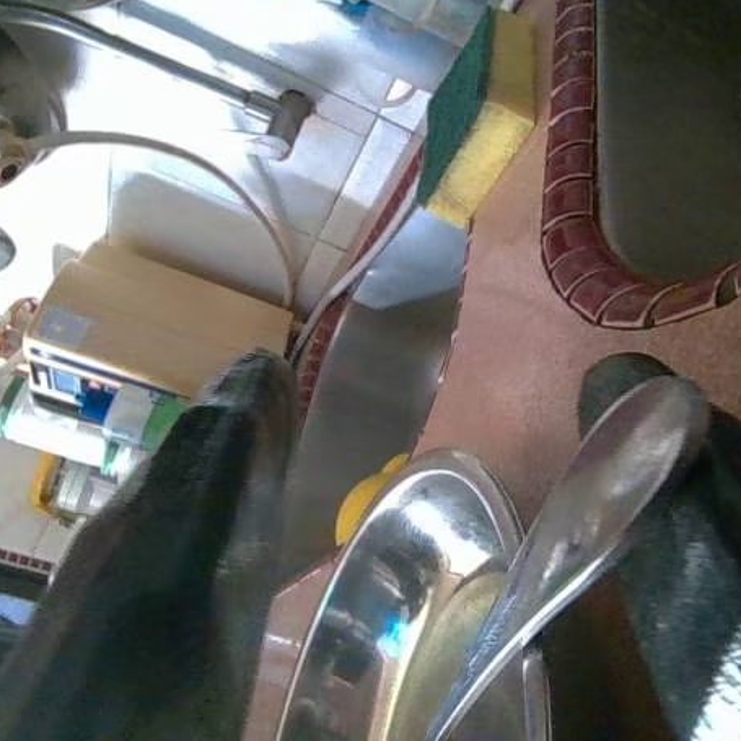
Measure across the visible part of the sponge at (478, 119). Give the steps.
Actual span ≈ 9.9 cm
Endpoints: (425, 205), (532, 34)
Apparent span = √((532 - 425)² + (205 - 34)²) = 202 px
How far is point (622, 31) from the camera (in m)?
0.29
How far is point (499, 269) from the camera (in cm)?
24.4
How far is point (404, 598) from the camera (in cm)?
19.1
